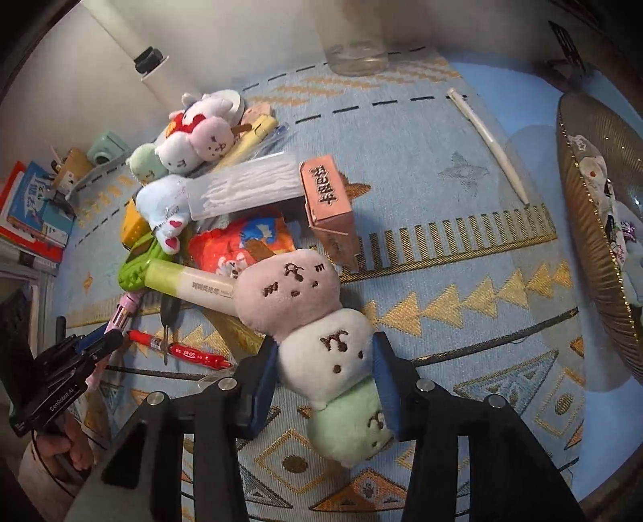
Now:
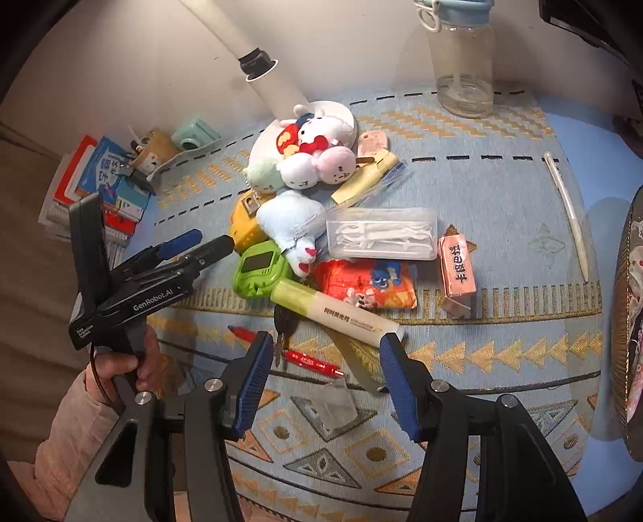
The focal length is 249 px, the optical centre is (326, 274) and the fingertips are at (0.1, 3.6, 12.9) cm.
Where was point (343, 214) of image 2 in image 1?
[207, 178]
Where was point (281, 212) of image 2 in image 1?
[154, 193]
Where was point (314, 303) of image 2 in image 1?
[183, 280]
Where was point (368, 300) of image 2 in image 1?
[240, 267]
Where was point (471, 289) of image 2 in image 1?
[344, 210]
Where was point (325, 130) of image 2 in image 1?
[204, 108]
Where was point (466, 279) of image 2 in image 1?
[335, 200]
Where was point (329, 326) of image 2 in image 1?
[201, 304]
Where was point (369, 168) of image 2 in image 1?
[248, 136]
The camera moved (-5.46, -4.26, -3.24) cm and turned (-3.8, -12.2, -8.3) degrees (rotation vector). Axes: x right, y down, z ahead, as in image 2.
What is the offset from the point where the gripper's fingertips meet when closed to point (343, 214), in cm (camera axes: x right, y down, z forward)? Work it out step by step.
In image 1: (207, 178)
Lens distortion: too large to triangulate
Depth ~ 21.4 cm
Right of the camera = (x - centre x) * depth / focal length = (343 - 326) * 21.4 / 249 = 1.5 cm
Down from the camera = (y - centre y) * depth / focal length = (214 - 274) * 21.4 / 249 = -5.2 cm
Offset = (right, down, depth) - fingertips = (1.5, -5.2, 21.4) - (0.1, 3.6, 12.9) = (1.4, -8.8, 8.5) cm
Between the fingers? no
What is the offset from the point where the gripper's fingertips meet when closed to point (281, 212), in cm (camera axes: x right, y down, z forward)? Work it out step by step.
In image 1: (154, 193)
Lens distortion: too large to triangulate
Depth ~ 21.8 cm
Right of the camera ~ -4.0 cm
Down from the camera ~ -5.6 cm
Offset = (right, down, depth) - fingertips = (-4.0, -5.6, 21.8) - (0.1, 3.6, 12.9) = (-4.1, -9.2, 8.9) cm
Between the fingers? no
